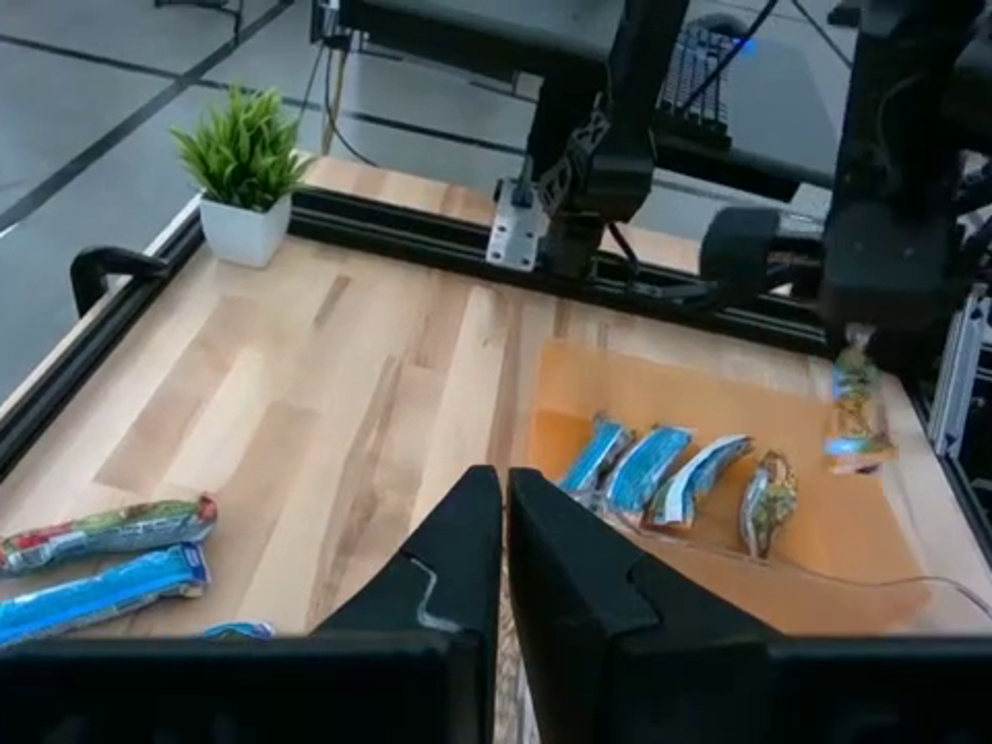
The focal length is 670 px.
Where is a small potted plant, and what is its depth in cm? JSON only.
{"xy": [244, 166], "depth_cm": 57.5}
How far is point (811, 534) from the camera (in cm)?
50.6
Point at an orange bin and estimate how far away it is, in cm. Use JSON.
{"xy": [842, 585], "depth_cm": 39.6}
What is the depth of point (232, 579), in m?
0.421
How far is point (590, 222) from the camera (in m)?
0.646
